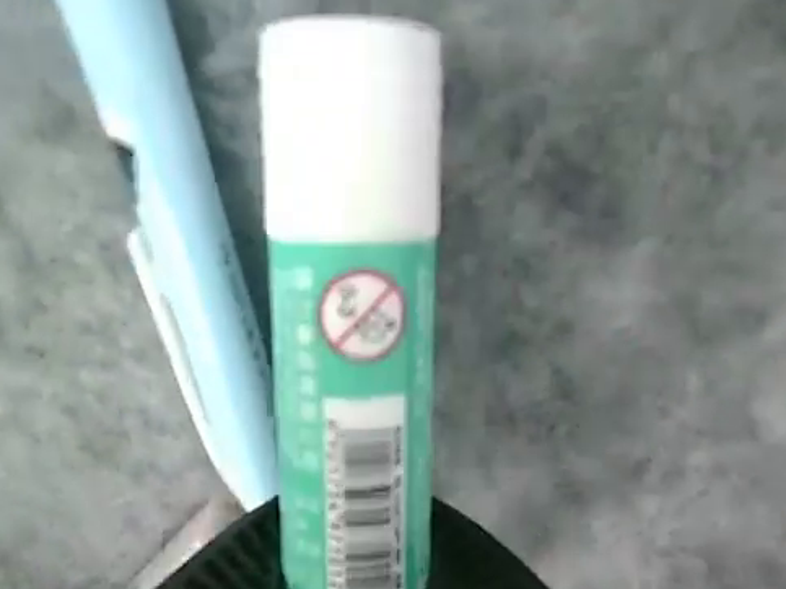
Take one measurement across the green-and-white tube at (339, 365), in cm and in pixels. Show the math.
Real size ≈ 2.0 cm
Edge pixels: (274, 365), (432, 365)
Size in the image = 432 − 274 = 158 px
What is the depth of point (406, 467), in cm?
9.7
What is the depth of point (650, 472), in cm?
12.6
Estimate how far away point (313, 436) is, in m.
0.094
